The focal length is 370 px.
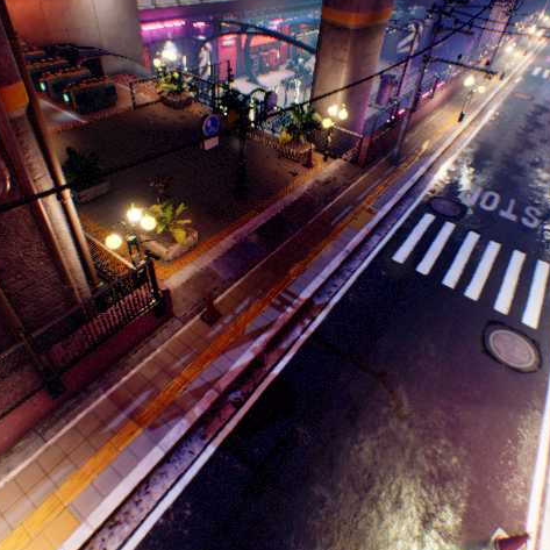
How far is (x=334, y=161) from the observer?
14.5 metres

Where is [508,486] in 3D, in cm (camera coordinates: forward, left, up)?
(709, -429, -384)

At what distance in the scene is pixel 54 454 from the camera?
678 centimetres

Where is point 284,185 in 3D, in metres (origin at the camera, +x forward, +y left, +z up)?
(12.97, -0.35, 3.22)

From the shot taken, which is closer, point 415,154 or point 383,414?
point 383,414

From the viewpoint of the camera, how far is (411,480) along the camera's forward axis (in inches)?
277

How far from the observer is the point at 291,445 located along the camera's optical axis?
7.33 m

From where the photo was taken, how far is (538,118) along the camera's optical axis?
21050mm

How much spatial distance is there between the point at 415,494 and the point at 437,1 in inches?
2167

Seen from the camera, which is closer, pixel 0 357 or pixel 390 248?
pixel 0 357

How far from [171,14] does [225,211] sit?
2698 cm

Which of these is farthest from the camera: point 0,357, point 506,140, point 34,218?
point 506,140

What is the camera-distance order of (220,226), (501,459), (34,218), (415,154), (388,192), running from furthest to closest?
(415,154), (388,192), (220,226), (501,459), (34,218)

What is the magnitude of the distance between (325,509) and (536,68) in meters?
38.4

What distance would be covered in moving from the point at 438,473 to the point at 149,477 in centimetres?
520

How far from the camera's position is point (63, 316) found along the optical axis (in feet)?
19.6

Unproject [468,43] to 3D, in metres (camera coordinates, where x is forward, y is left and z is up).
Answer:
(31.23, -17.39, 20.86)

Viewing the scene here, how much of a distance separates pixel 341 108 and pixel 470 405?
1129 centimetres

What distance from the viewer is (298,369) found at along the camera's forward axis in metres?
8.45

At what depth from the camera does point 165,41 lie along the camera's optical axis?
29.8m

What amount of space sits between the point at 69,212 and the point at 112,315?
7.42 feet

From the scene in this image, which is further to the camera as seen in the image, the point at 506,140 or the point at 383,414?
the point at 506,140

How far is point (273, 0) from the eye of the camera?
37.1m
